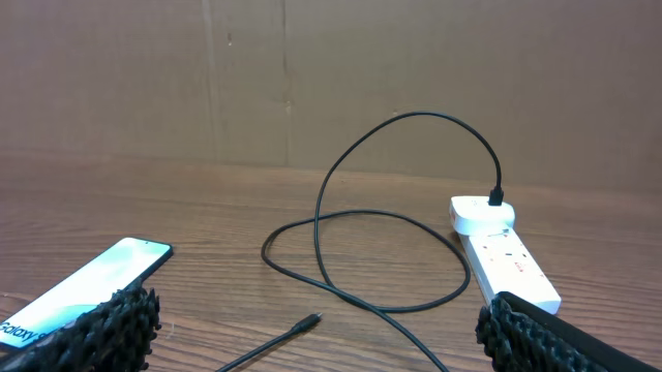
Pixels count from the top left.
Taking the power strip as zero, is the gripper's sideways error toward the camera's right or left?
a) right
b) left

b) left

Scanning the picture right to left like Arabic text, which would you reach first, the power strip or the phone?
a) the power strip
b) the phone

a) the power strip

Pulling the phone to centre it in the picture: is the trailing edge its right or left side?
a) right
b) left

b) left

